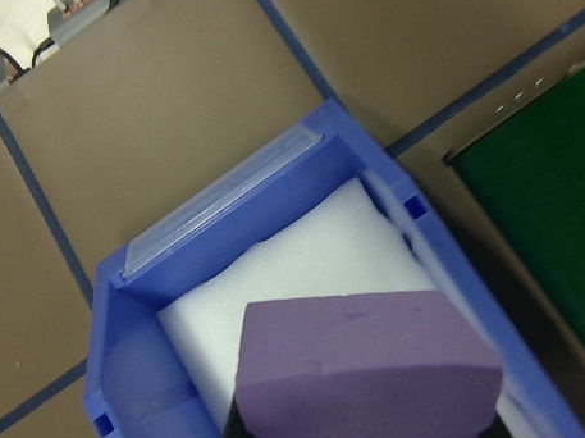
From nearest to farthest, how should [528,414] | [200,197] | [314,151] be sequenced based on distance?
[528,414], [314,151], [200,197]

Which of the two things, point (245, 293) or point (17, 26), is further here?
point (17, 26)

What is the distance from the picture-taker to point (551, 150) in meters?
0.343

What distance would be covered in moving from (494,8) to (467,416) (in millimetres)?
378

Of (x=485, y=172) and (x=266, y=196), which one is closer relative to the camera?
(x=485, y=172)

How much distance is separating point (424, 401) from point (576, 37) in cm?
37.6

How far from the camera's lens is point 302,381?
13.3 centimetres

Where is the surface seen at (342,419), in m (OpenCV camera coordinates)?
(0.011, 0.045, 0.134)

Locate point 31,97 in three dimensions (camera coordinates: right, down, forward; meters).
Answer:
(-0.221, -0.103, 0.508)

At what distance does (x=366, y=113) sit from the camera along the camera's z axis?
17.43 inches

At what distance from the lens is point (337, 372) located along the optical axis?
0.132 metres

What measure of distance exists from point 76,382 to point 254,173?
220 millimetres

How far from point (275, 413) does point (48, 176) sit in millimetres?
417

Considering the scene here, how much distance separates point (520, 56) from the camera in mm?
424

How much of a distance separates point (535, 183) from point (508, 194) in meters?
0.016

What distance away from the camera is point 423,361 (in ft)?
0.432

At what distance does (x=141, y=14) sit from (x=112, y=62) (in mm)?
47

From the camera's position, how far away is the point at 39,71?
0.510 m

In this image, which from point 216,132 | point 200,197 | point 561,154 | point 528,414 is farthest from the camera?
point 216,132

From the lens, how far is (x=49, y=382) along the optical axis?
1.532 feet

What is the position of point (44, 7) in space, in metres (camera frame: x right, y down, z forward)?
(-0.233, -0.199, 0.562)

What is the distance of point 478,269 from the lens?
0.412 m

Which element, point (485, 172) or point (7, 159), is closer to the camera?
point (485, 172)
